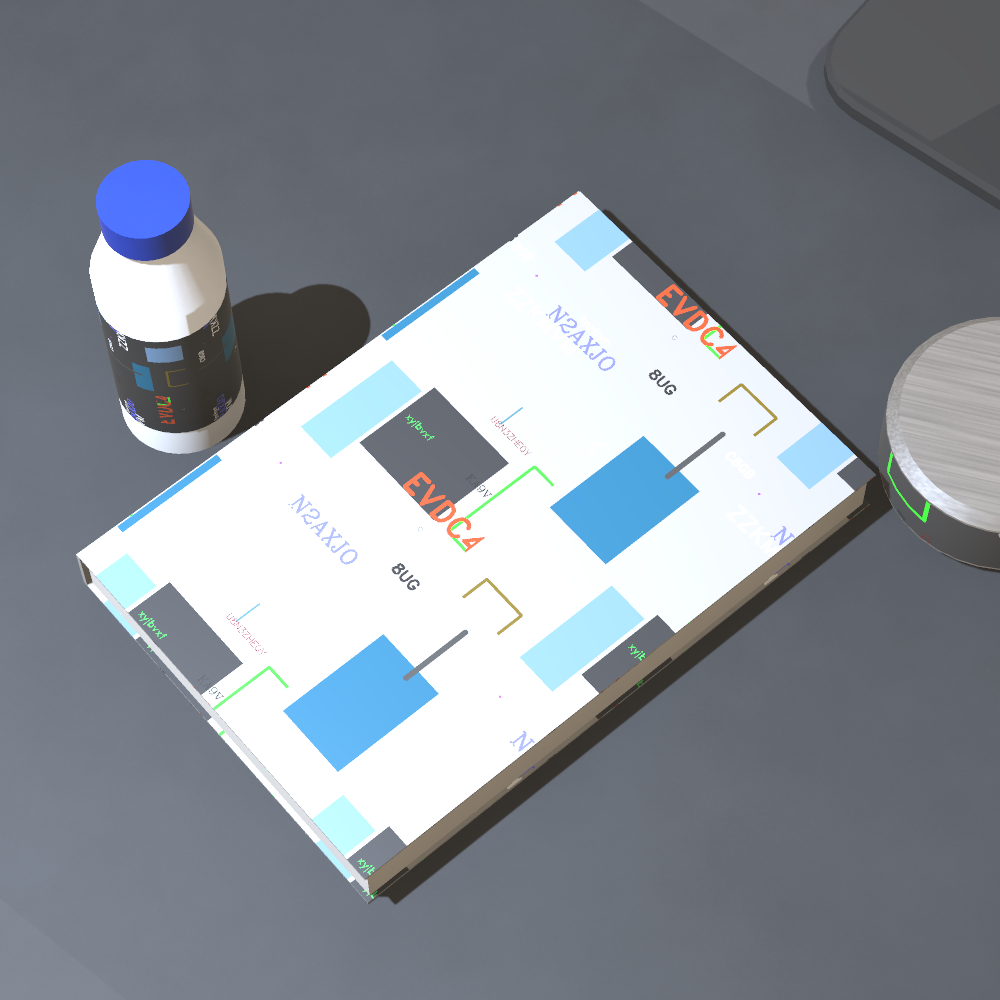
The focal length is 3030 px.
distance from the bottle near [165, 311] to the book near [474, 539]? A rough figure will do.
13 cm.
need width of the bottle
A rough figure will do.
4 cm.
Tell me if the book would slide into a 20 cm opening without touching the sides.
Yes.
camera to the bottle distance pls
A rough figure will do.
98 cm.
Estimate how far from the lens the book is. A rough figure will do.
102 cm.
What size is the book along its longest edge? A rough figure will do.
23 cm.
